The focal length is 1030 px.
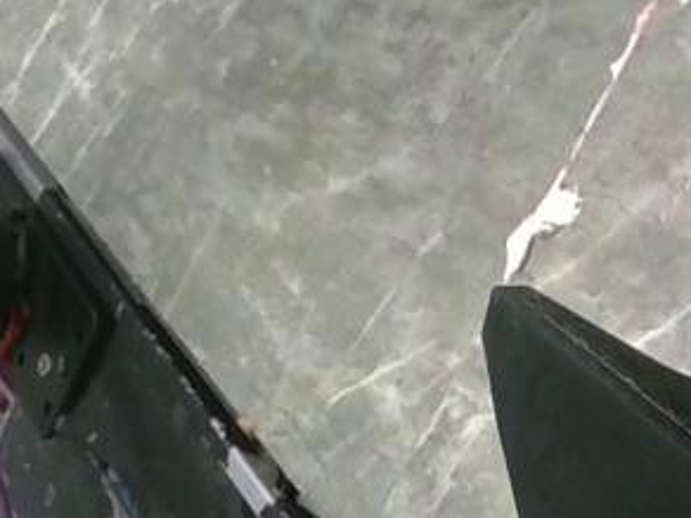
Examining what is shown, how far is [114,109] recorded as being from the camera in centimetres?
49.9

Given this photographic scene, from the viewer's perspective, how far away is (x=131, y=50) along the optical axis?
19.50 inches

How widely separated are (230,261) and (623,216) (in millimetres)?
172

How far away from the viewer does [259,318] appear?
0.389 m

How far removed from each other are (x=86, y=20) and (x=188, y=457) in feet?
0.845

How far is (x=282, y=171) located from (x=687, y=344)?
175 millimetres

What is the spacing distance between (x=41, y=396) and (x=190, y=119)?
0.153 meters

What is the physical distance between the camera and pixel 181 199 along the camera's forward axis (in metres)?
0.442

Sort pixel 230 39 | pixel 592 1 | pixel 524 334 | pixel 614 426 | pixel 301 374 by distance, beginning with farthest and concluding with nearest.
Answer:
pixel 230 39 → pixel 301 374 → pixel 592 1 → pixel 524 334 → pixel 614 426

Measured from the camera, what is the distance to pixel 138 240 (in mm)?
461

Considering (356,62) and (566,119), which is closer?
(566,119)

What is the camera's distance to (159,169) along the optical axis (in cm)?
45.7

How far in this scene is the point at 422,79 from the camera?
34.6 centimetres

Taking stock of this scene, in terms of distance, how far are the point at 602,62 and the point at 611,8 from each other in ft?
0.052

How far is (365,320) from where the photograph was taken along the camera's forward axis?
348 mm

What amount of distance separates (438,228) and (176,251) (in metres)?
0.148

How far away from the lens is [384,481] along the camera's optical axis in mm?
329

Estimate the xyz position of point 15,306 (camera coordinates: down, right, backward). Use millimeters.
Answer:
(24, -167, -506)

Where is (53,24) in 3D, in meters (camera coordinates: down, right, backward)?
(-0.135, -0.169, -0.568)

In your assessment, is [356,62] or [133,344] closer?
[356,62]

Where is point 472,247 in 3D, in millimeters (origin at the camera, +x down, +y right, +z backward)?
(-4, 37, -319)

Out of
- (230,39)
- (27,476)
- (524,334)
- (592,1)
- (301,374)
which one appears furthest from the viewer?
(27,476)

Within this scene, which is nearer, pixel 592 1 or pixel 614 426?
pixel 614 426
